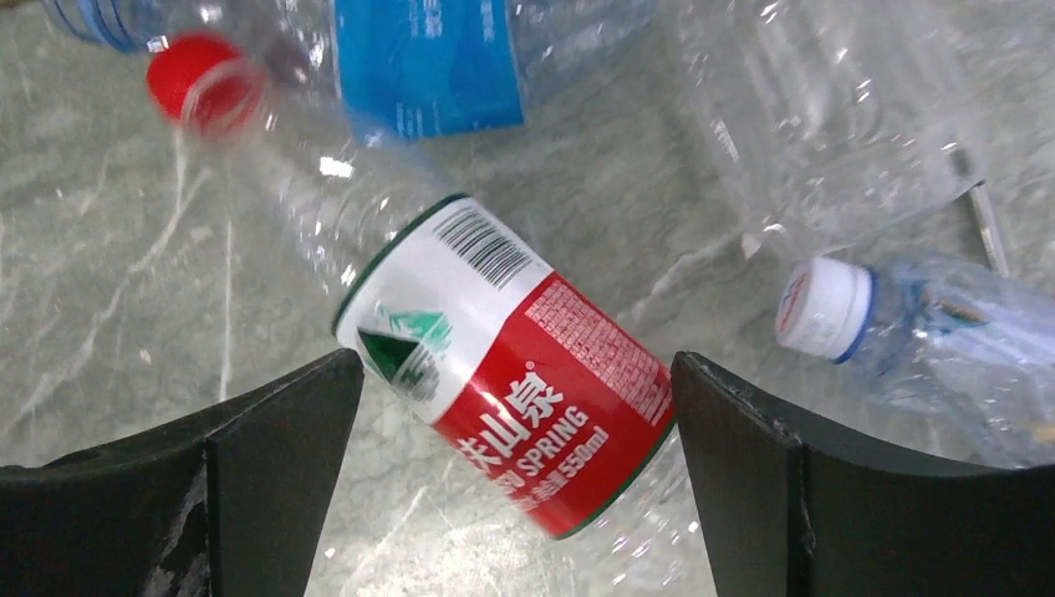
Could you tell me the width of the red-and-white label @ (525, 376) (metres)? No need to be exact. 0.05
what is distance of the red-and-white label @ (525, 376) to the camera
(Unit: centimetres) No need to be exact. 13
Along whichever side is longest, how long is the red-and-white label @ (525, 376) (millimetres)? 84
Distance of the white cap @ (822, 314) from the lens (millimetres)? 164
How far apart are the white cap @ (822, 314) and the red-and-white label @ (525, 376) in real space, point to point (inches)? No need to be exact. 4
